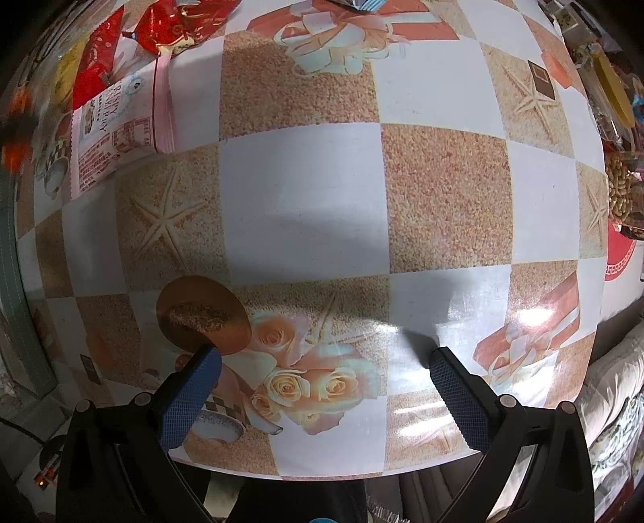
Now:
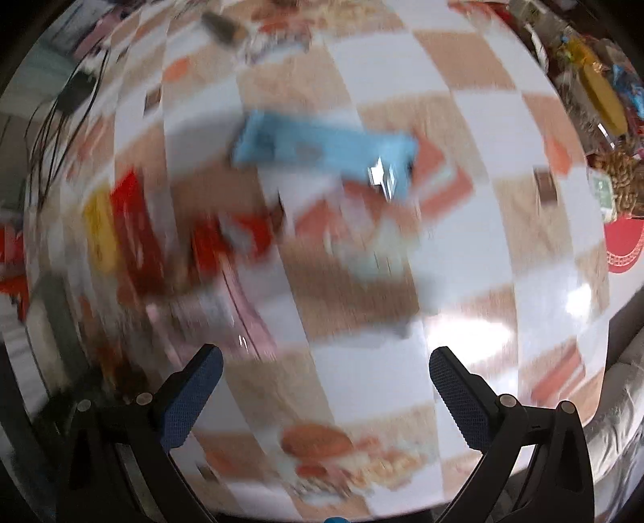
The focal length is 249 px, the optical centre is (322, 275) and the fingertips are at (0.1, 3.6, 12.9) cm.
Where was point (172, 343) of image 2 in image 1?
[79, 142]
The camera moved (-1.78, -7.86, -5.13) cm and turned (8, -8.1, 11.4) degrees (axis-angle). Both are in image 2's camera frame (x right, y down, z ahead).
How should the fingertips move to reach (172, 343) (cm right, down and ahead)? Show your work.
Match in image 1: (79, 142)
Lens distortion: too large to triangulate
Depth by eye ≈ 13.6 cm
Right of the camera ≈ -9.7 cm
Down from the camera ≈ 4.4 cm
Offset = (right, down, depth) − fingertips = (-9.7, 4.4, 13.6) − (0.1, 3.6, 12.9) = (-9.8, 0.8, 0.7) cm
Between the fingers? no
